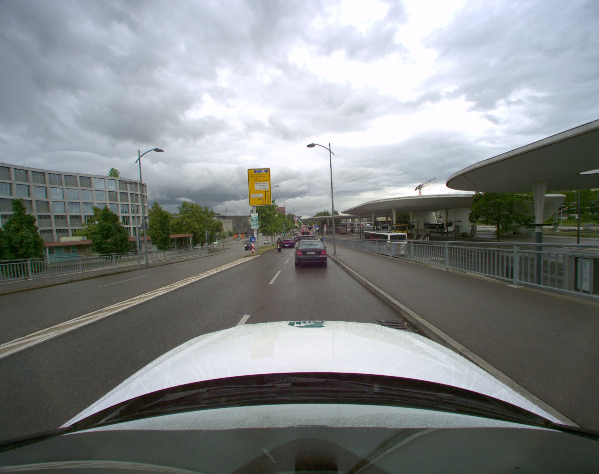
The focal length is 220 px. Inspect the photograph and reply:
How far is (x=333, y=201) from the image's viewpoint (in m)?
17.5

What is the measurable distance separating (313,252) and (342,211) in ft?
159

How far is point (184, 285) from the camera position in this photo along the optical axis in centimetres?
740

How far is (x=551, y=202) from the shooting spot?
40987 millimetres

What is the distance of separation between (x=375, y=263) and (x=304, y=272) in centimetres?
341

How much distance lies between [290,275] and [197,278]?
11.8ft

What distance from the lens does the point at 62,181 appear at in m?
59.8

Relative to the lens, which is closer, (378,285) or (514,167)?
(378,285)

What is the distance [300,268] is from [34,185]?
81079 mm

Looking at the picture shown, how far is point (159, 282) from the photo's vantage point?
9000mm

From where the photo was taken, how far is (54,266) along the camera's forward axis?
1201 centimetres

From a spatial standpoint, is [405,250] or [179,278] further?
[405,250]

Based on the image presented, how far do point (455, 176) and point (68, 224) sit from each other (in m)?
85.6

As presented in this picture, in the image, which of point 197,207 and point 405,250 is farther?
point 197,207

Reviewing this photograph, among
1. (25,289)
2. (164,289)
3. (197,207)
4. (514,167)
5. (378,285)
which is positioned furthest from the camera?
(197,207)

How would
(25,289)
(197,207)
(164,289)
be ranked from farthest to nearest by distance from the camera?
1. (197,207)
2. (25,289)
3. (164,289)

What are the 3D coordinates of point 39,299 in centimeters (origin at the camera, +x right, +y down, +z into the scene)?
(-812, 194, 689)

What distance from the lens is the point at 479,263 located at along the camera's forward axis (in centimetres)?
626

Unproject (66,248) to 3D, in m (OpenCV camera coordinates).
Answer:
(-37.27, 2.03, 35.28)

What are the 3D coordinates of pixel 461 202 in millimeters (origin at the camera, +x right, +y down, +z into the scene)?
(23298, -4877, 33050)

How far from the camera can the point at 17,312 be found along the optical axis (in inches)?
217

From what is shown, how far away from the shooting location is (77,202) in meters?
61.5

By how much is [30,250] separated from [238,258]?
11.7 m
